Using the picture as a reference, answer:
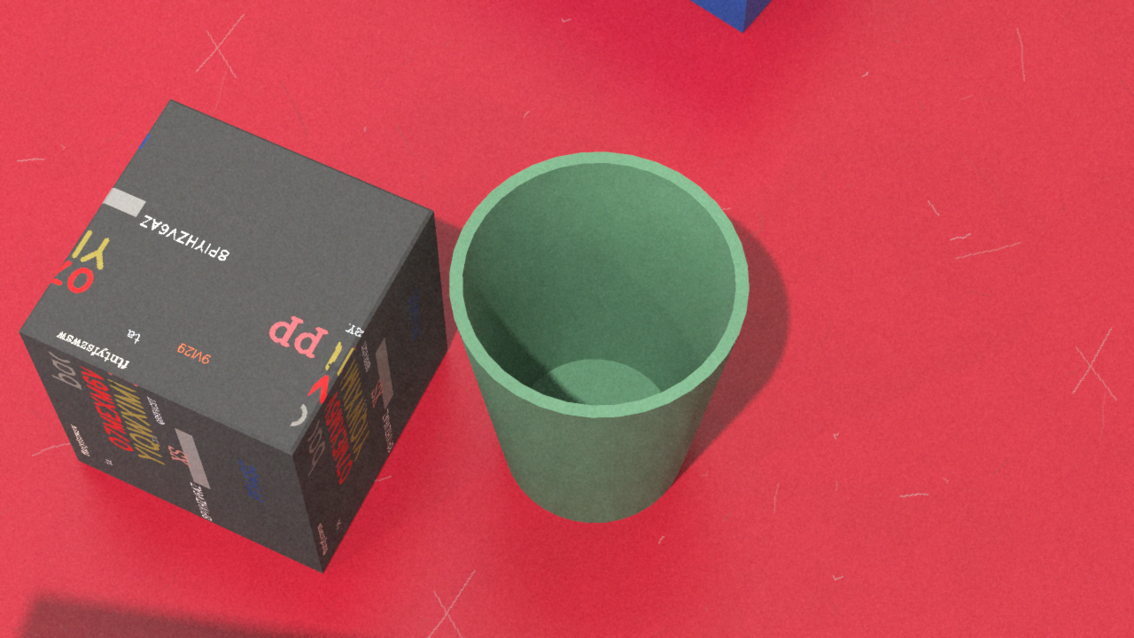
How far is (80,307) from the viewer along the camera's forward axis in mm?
541

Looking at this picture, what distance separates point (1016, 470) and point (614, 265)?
0.120 m

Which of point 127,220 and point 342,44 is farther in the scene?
point 342,44

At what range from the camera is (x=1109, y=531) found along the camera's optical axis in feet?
1.963

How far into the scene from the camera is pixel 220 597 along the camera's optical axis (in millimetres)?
590

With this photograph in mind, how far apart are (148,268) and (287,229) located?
3.3 cm

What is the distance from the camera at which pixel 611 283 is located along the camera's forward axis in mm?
586

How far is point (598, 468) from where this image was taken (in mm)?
553

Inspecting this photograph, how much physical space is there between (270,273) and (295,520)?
6.2 centimetres

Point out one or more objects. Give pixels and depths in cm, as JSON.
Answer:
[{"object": "cup", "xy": [597, 325], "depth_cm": 60.2}]

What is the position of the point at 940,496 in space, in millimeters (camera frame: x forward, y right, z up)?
(603, 96, -46)

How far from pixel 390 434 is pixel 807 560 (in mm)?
111

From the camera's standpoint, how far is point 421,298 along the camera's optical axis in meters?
0.574

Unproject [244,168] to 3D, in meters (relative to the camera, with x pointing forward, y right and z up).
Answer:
(0.558, -0.077, 0.036)

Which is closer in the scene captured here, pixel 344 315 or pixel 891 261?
pixel 344 315

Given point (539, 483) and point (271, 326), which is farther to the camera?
point (539, 483)

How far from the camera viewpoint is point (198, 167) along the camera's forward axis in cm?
55.8

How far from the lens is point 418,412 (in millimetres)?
613
